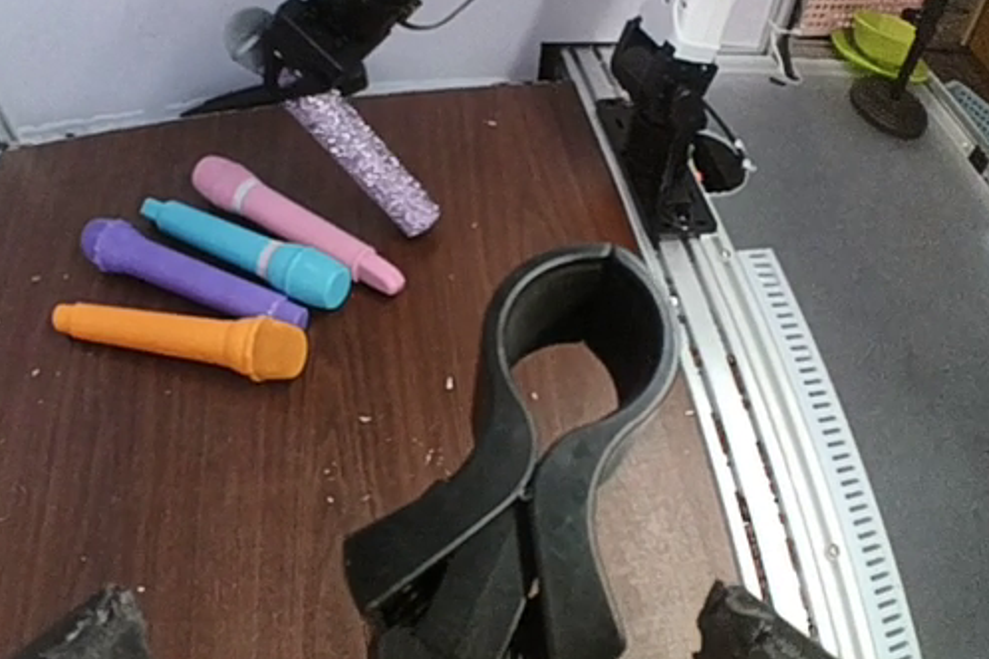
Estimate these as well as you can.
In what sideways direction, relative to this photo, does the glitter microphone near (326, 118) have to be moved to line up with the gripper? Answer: right
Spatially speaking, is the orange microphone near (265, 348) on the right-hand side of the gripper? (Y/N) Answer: N
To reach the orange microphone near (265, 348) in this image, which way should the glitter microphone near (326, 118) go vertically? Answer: down
